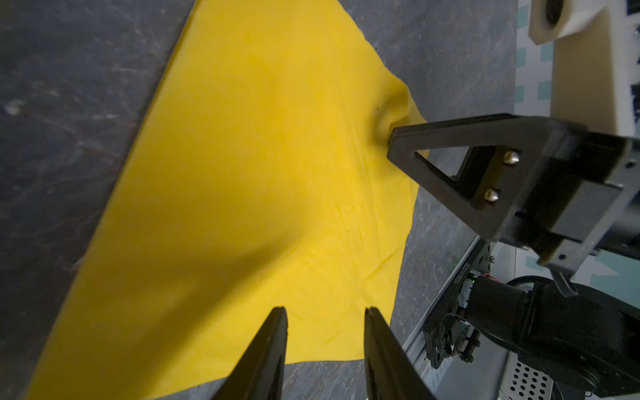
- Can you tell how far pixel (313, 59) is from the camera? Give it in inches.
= 4.9
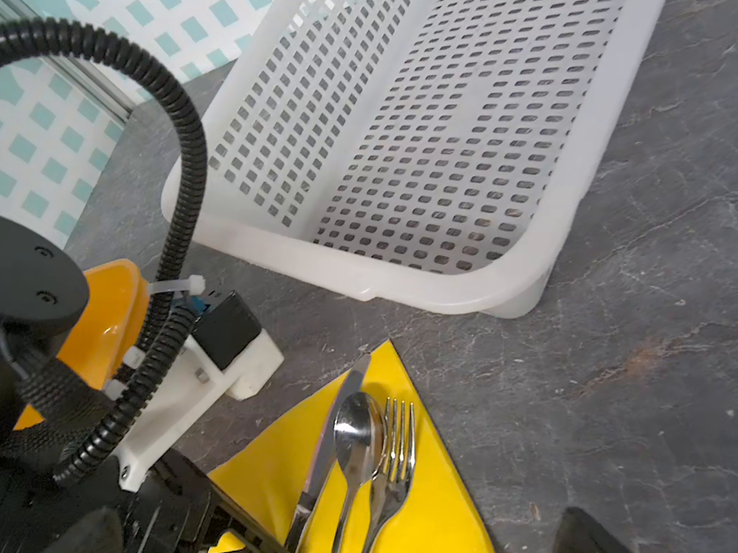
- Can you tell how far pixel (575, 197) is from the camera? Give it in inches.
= 6.3
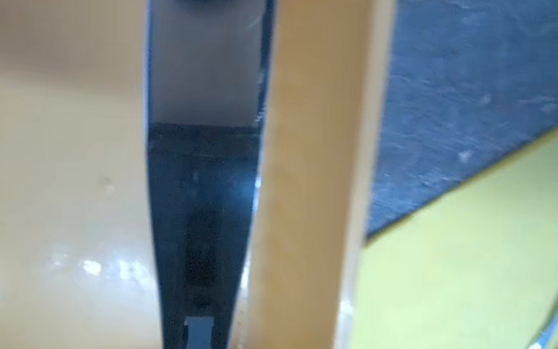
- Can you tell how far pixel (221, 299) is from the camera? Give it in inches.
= 2.7
